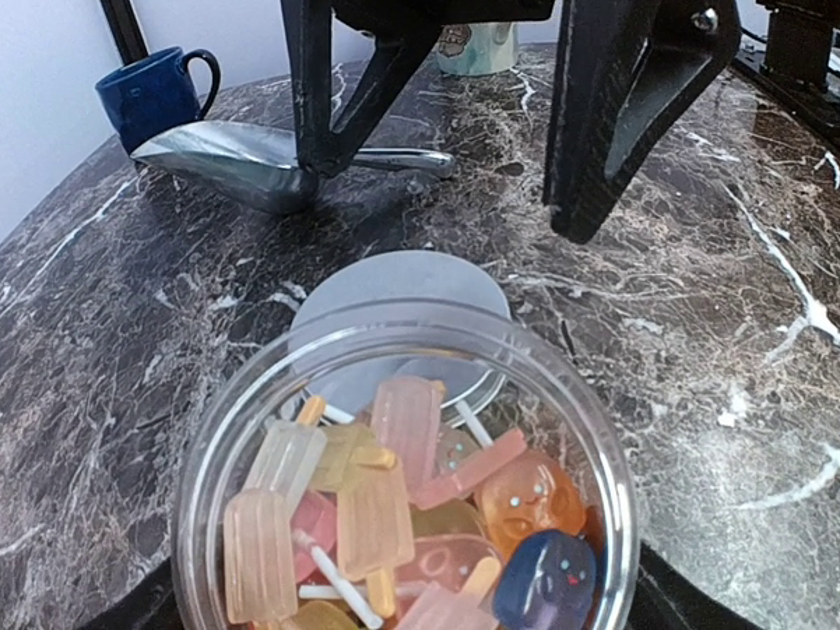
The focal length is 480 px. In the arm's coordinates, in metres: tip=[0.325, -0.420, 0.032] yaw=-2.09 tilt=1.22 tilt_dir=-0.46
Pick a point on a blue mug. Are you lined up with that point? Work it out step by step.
Blue mug: pixel (150, 98)
Going straight down, the gripper lands at: (410, 551)
Error right in the picture ≈ -0.219 m
Error up in the picture ≈ 0.348 m
Picture right, in the arm's axes = (cos(yaw), sin(yaw)) = (cos(-2.09), sin(-2.09)) = (-0.496, -0.868)
Picture up, in the arm's axes = (-sin(yaw), cos(yaw)) = (0.868, -0.496)
Move = error right × picture right + error up × picture up = -0.219 × (-0.496, -0.868) + 0.348 × (0.868, -0.496) = (0.411, 0.017) m
Target = tip + move = (0.325, -0.420) + (0.411, 0.017) = (0.736, -0.403) m
Distance to move = √(0.411² + 0.017²) = 0.411 m
Lined up (within 0.02 m)? 0.411 ≥ 0.02, so no
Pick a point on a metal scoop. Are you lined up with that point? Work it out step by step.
Metal scoop: pixel (246, 161)
Going straight down, the gripper lands at: (410, 551)
Error right in the picture ≈ -0.078 m
Error up in the picture ≈ 0.180 m
Picture right, in the arm's axes = (cos(yaw), sin(yaw)) = (cos(-2.09), sin(-2.09)) = (-0.496, -0.868)
Picture up, in the arm's axes = (-sin(yaw), cos(yaw)) = (0.868, -0.496)
Move = error right × picture right + error up × picture up = -0.078 × (-0.496, -0.868) + 0.180 × (0.868, -0.496) = (0.195, -0.022) m
Target = tip + move = (0.325, -0.420) + (0.195, -0.022) = (0.520, -0.442) m
Distance to move = √(0.195² + (-0.022)²) = 0.196 m
Lined up (within 0.02 m)? 0.196 ≥ 0.02, so no
